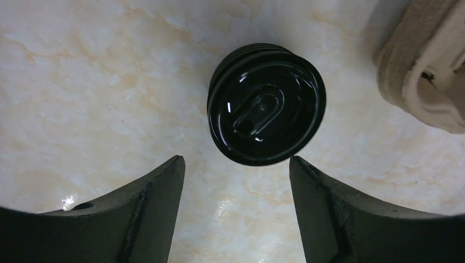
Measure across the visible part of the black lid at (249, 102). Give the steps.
True span: about 8.8 cm
Endpoints: (209, 94), (322, 117)
Apparent span = sqrt((322 - 209)^2 + (117 - 94)^2) = 115 px
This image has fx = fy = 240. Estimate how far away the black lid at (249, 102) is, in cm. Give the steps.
Distance = focal length * true span / apparent span = 240 * 8.8 / 115 = 18.4 cm
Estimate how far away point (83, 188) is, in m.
0.272
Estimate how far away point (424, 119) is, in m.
0.175
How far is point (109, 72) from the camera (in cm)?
21.2
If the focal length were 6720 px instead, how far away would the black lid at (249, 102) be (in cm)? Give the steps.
Distance = focal length * true span / apparent span = 6720 * 8.8 / 115 = 514.2 cm
